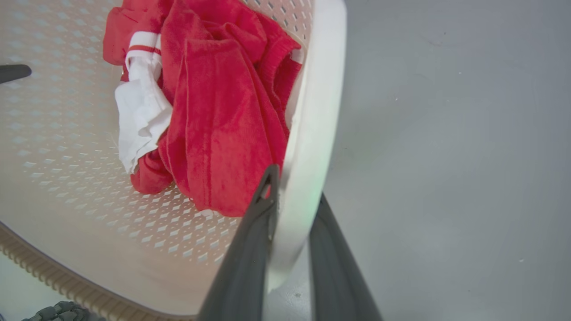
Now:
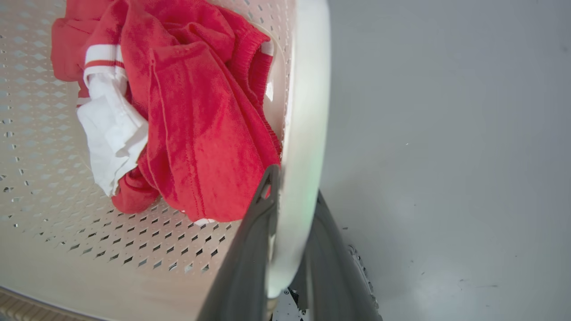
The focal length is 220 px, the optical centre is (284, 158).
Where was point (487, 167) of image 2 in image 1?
out of view
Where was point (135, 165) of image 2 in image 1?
moved
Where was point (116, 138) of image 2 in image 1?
moved
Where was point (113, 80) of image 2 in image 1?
moved
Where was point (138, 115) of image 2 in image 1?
moved
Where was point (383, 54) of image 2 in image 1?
[491, 86]
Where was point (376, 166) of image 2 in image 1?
[467, 293]
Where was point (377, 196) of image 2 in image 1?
out of view
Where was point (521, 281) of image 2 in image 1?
out of view
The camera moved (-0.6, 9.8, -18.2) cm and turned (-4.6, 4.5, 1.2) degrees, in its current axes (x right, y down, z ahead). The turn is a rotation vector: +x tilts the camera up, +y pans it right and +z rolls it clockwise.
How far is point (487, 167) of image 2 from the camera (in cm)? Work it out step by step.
In image 1: out of view, so can't triangulate
Depth: about 37.6 cm
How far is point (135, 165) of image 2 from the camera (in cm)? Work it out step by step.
In image 1: it moved, so can't triangulate
Depth: about 18.8 cm
